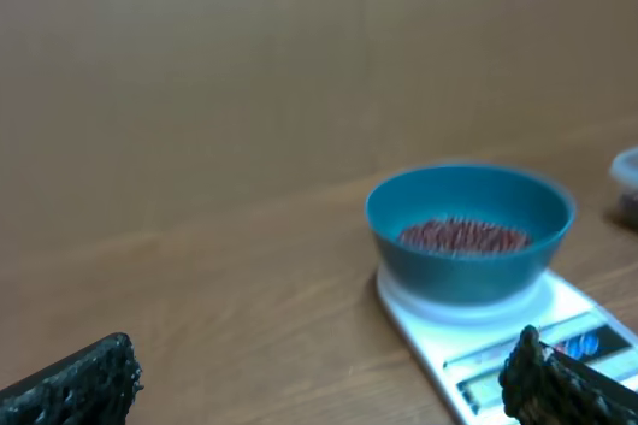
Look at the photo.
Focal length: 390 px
Give the along-axis distance from the fingertip plane to the round deep blue bowl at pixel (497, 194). Use cm. No need to be exact.
29
fingertips to the scale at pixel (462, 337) under 10 cm?
no
Could you tell me how far to the left or right the round deep blue bowl is from the fingers (cm)? No need to be exact. Count right as positive.
+17
